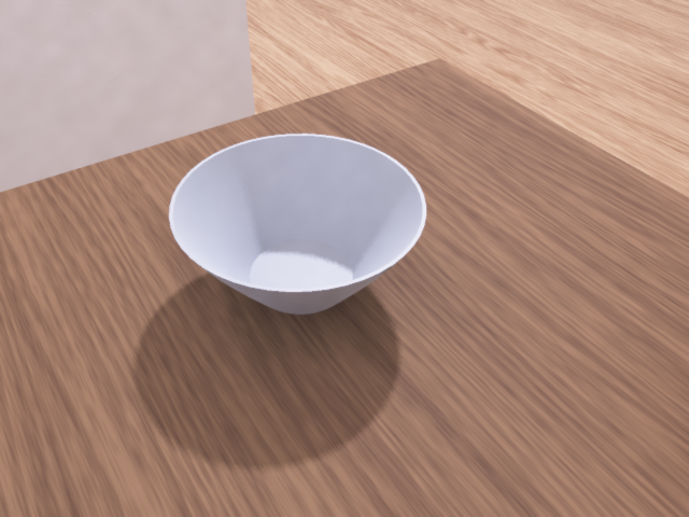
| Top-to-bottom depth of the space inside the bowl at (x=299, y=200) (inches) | 1.7 in |
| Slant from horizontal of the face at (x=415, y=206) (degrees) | 62 degrees |
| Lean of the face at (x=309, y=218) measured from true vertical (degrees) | 35 degrees |
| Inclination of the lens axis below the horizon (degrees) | 43 degrees |
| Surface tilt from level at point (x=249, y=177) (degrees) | 57 degrees |
